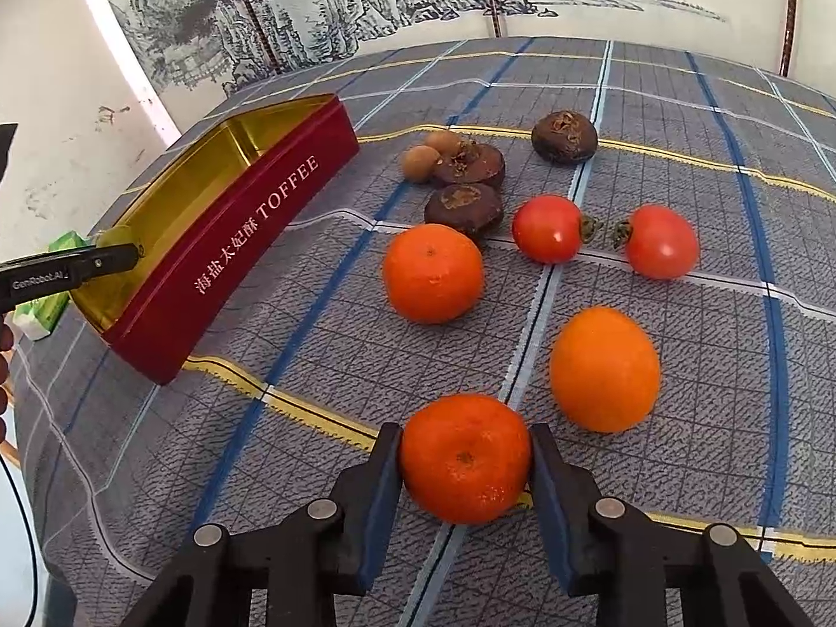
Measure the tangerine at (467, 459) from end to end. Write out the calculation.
True size ≈ 3.4 cm
Opposite edges: (399, 459), (529, 459)
Size in pixels = 529 − 399 = 130 px
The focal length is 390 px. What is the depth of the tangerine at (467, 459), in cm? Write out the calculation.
Distance = focal length × true size ÷ size in pixels = 390 × 3.4 ÷ 130 = 10.2 cm
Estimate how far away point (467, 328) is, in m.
0.163
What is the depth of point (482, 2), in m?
0.485
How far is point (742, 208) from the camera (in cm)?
17.4
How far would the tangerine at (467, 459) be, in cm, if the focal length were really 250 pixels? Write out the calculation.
Distance = focal length × true size ÷ size in pixels = 250 × 3.4 ÷ 130 = 6.5 cm
